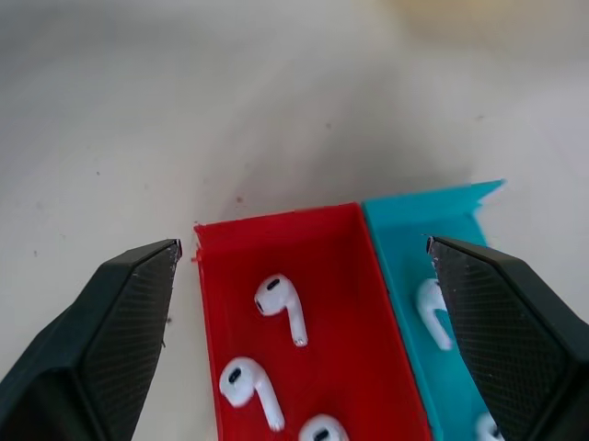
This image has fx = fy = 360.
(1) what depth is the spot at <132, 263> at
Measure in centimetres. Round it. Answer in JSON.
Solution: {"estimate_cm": 8}
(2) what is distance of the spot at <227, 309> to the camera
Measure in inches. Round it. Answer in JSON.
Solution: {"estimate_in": 7}
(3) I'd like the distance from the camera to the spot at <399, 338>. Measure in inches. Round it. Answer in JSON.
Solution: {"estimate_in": 6}
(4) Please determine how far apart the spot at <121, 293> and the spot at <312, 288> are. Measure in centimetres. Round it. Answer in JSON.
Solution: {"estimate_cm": 11}
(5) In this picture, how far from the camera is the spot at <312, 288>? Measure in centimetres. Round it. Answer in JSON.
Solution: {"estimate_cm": 17}
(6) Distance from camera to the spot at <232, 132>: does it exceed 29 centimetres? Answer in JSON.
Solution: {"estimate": false}
